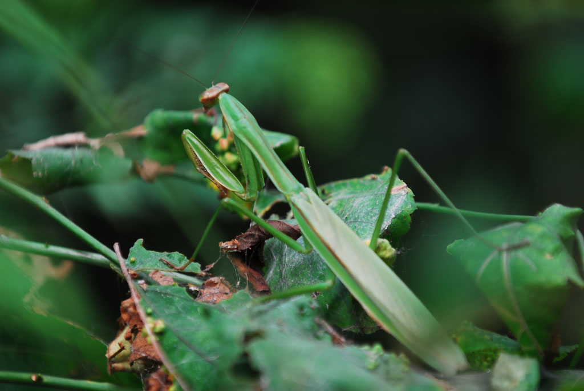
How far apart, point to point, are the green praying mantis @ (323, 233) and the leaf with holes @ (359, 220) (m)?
About 0.014 meters

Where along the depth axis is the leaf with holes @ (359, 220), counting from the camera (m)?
About 0.137 meters

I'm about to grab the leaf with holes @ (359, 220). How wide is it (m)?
About 0.039 meters

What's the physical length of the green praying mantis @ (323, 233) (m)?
About 0.082 meters

